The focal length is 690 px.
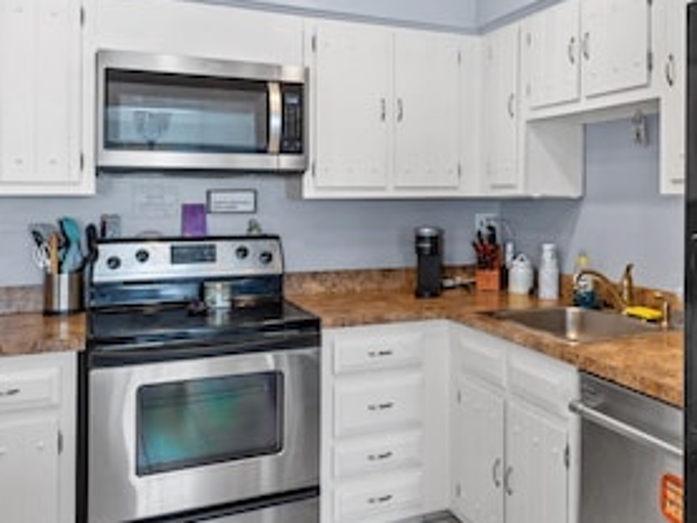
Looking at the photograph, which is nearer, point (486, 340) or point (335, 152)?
point (486, 340)

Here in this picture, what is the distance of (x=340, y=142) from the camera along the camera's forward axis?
3.20 m

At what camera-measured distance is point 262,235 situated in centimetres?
333

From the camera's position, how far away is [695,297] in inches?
53.5

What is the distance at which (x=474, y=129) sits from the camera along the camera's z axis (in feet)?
11.1

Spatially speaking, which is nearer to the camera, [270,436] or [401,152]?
[270,436]

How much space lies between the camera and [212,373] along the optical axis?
2.64m

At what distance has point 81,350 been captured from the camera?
2.53m

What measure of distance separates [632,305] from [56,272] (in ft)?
7.62

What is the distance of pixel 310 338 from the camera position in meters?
2.76

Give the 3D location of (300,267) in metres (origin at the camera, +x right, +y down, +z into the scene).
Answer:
(-0.21, 0.02, 3.49)

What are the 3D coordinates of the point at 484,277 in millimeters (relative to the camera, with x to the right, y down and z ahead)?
(713, 78, 3512)

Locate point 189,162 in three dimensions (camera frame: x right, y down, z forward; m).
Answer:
(-0.62, -0.41, 2.91)

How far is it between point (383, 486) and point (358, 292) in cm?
97

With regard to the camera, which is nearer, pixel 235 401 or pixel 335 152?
pixel 235 401

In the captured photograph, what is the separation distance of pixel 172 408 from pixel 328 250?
121 centimetres

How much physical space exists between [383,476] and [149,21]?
2096mm

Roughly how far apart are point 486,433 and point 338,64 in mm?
1747

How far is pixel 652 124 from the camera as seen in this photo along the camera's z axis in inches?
104

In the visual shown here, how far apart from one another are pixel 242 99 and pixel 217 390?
1211 mm

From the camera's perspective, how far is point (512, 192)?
318 centimetres
